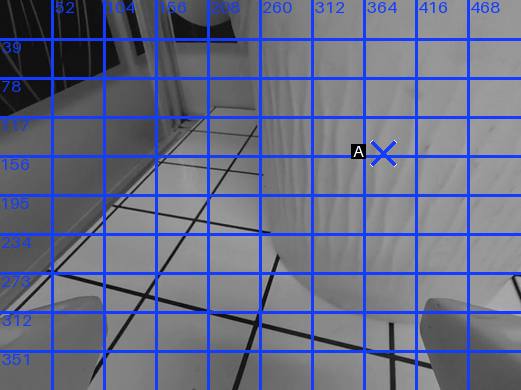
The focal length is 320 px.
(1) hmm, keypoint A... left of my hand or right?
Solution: Right
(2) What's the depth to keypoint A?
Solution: 0.148 metres
